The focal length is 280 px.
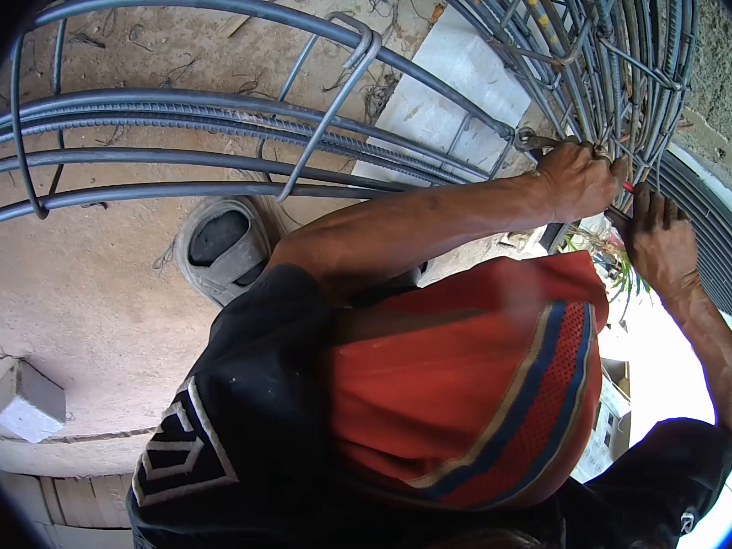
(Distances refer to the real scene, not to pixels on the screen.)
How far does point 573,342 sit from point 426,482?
0.269 ft

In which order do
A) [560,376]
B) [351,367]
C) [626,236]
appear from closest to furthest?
1. [560,376]
2. [351,367]
3. [626,236]

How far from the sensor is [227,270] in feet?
0.94

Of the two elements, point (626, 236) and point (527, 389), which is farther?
point (626, 236)

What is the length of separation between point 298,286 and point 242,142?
0.19 m

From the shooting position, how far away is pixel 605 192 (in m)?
0.18

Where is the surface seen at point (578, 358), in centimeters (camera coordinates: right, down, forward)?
(8.9, 3.6, 9.0)

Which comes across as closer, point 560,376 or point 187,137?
point 560,376

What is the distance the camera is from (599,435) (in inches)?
94.47

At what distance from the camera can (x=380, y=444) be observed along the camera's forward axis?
0.329 ft

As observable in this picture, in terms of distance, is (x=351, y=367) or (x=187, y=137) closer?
(x=351, y=367)

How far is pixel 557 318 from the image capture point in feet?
0.32

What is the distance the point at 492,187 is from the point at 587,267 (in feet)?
0.73

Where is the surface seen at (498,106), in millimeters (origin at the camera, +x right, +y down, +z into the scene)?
(179, -232, 307)

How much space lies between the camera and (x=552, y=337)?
9.3cm

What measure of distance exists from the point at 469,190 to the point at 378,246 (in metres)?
0.09

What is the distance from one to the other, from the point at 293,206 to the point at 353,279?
19.6 cm

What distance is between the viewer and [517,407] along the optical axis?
3.40 inches

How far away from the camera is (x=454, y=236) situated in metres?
0.21

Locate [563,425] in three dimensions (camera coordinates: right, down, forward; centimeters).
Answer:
(7.6, 6.0, 7.8)

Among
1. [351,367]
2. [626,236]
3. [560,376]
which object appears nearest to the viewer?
[560,376]

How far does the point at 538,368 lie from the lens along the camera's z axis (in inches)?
3.54

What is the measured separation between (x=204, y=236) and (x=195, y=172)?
0.07m
